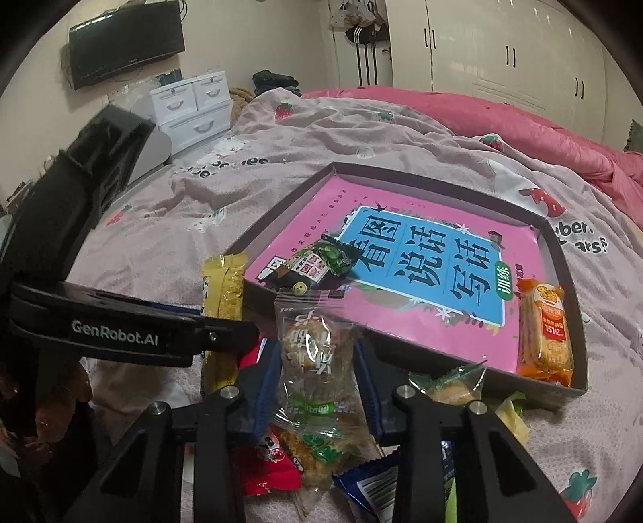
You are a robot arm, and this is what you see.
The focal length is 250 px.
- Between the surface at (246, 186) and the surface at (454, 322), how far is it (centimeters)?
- 29.9 cm
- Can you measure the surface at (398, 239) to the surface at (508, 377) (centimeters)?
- 16.4 cm
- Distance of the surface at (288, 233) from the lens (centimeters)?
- 24.9 cm
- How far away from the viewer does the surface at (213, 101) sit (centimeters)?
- 108.5 cm
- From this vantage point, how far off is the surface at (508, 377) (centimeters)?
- 10.3 cm
